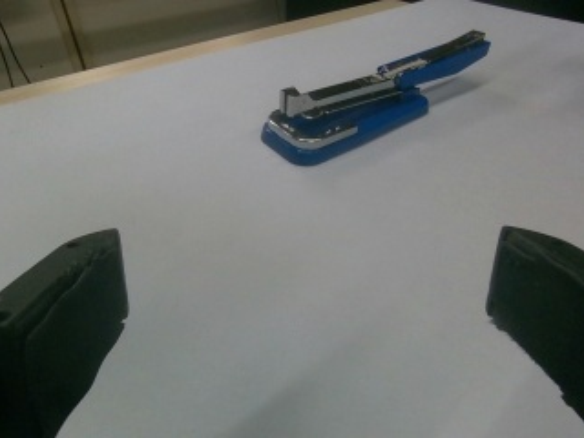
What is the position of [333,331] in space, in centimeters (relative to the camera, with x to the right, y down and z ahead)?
(1.7, 4.9, 17.3)

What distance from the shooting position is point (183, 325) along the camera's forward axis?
17.3cm

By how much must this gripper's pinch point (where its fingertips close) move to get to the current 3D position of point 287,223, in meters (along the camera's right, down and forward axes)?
(-0.005, -0.005, 0.109)

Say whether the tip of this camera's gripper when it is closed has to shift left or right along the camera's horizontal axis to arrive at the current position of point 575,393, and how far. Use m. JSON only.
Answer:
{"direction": "right", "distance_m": 0.049}

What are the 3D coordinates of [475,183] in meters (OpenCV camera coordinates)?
(0.114, -0.022, 0.255)

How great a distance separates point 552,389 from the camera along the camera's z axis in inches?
6.20

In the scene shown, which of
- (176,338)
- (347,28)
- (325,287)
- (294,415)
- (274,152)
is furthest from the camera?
(347,28)

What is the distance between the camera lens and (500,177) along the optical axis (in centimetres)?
26.0

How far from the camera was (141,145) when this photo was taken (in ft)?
0.928

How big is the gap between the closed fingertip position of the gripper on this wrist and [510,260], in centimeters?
5.2

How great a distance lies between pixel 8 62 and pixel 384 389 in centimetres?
144.2

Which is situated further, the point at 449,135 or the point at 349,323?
the point at 449,135

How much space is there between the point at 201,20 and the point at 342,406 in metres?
1.646

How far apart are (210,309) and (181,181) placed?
0.103 meters

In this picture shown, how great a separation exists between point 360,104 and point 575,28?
368mm

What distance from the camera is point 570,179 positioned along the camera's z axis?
0.851ft

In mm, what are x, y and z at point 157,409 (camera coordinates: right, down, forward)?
(-51, 72, 146)

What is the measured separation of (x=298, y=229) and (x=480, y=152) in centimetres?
15.0

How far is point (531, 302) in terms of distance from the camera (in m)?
0.083

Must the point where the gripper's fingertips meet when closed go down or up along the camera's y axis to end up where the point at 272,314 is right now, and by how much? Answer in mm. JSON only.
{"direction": "down", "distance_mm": 36}

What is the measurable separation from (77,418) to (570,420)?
18.0cm

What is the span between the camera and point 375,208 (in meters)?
0.235

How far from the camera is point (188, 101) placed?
13.26 inches

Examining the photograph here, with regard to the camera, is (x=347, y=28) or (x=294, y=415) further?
(x=347, y=28)

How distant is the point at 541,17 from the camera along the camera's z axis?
1.673ft

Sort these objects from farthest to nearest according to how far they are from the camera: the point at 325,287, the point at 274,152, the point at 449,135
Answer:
1. the point at 449,135
2. the point at 274,152
3. the point at 325,287
